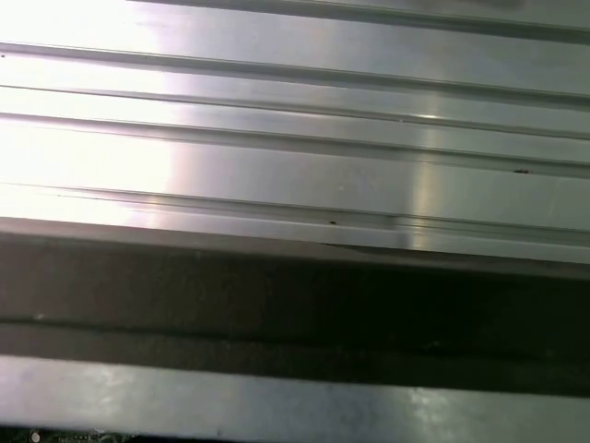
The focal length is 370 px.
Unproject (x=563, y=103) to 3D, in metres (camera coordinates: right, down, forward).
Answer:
(0.160, -0.072, 0.214)

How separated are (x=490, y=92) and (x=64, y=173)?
0.251 m

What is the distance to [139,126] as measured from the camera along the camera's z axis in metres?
0.208

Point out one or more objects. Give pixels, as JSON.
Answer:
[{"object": "dark band", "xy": [295, 305]}]

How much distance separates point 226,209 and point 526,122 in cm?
18.5

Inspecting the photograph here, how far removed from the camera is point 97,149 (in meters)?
0.207

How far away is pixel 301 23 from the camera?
0.686 ft

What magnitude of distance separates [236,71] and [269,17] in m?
0.036

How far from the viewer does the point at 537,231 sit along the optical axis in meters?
0.216

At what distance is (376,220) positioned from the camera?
21.9 centimetres

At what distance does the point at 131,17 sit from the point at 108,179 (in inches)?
3.66

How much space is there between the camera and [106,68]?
207 mm

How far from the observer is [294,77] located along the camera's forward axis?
0.689 feet

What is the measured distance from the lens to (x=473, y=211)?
8.40 inches

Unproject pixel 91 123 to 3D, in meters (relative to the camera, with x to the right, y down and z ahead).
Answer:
(-0.115, -0.058, 0.207)
